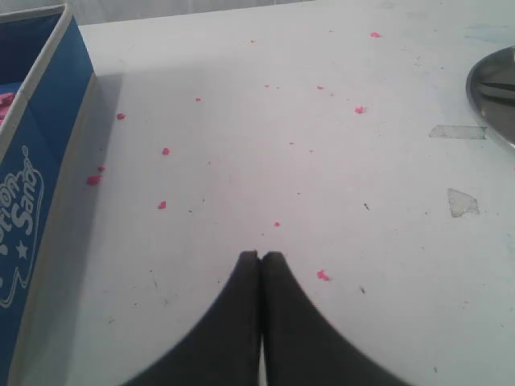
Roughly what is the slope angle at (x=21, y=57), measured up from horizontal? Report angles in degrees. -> 88
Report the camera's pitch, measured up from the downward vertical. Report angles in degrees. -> 46
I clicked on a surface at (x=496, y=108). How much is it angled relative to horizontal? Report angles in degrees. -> 9
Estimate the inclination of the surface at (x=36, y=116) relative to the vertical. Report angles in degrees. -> 3
